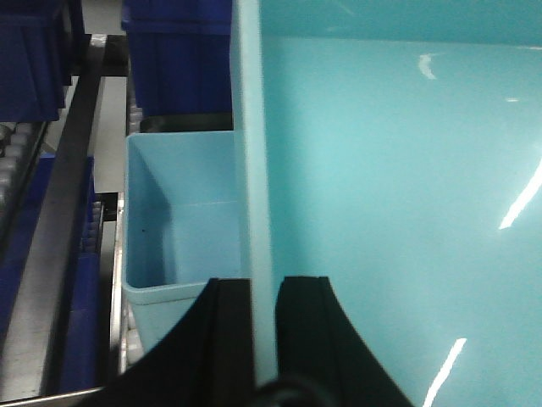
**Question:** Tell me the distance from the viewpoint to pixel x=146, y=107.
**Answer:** 0.720 m

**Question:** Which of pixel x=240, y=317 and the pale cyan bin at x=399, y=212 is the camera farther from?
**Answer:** the pale cyan bin at x=399, y=212

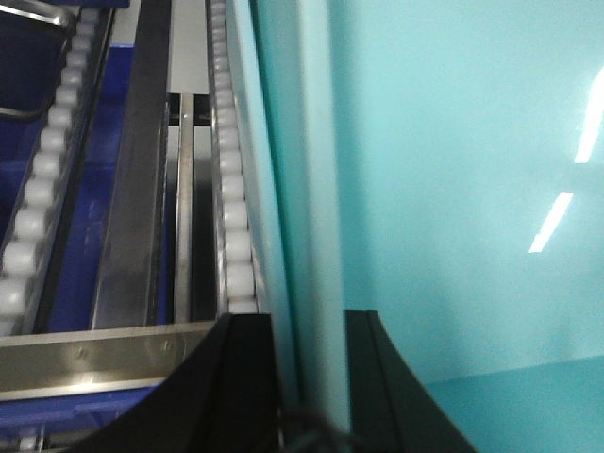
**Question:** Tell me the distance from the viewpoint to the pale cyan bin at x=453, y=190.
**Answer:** 0.201 m

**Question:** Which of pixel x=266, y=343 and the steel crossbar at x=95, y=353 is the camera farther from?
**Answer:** the steel crossbar at x=95, y=353

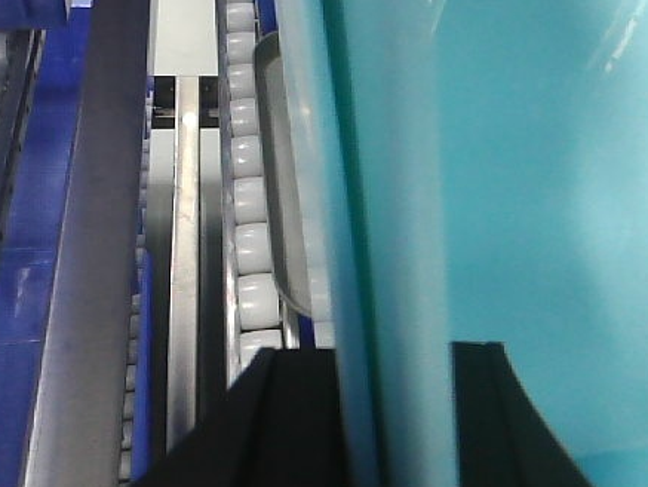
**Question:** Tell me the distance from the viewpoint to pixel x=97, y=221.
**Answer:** 0.390 m

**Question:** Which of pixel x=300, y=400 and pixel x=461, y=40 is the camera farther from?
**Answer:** pixel x=461, y=40

